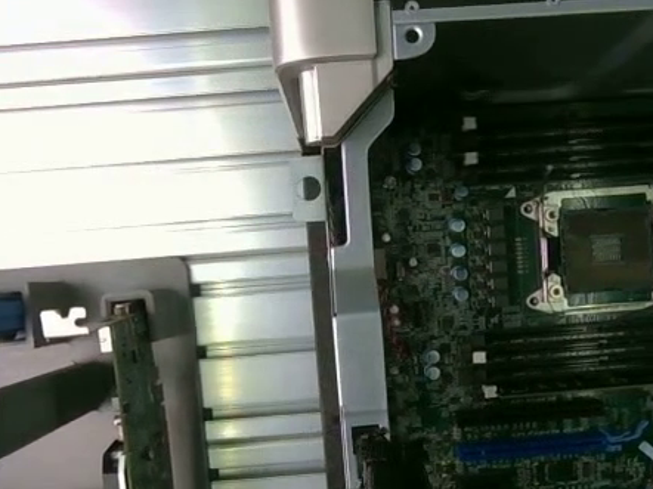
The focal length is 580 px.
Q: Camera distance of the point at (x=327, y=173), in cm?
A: about 21.9 cm
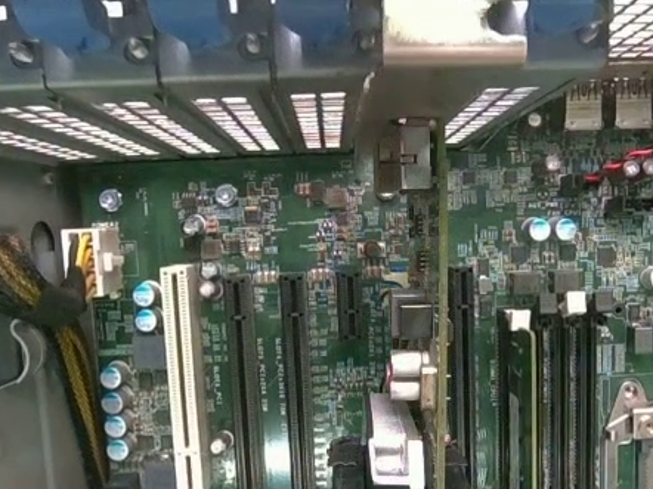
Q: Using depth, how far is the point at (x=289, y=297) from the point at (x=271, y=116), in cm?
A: about 8.7 cm
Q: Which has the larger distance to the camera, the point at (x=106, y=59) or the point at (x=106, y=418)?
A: the point at (x=106, y=418)
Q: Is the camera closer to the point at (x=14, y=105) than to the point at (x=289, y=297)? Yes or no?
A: yes
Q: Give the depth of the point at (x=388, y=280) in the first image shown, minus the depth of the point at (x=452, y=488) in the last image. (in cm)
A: 22.7 cm
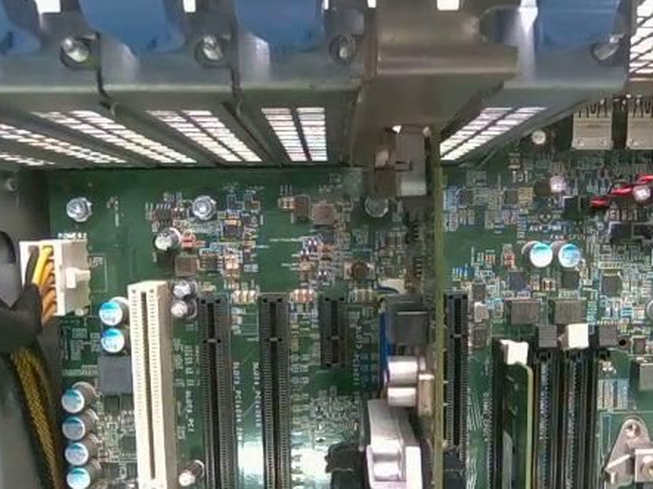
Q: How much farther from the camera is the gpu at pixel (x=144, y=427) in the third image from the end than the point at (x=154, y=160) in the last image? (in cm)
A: 13.5 cm
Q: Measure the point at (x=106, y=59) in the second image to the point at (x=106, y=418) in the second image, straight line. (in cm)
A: about 15.1 cm
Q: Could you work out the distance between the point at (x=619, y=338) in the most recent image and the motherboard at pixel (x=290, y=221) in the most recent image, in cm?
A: about 12.4 cm
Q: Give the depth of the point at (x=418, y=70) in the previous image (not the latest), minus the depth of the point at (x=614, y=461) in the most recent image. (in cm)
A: -9.8 cm
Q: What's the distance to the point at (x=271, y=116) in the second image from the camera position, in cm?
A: about 14.3 cm
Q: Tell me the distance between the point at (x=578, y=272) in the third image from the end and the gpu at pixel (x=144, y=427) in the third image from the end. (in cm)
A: about 26.6 cm
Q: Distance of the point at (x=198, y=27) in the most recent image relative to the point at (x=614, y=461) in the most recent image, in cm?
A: about 19.9 cm
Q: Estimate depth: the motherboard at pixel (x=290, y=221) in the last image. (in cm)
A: about 20.1 cm
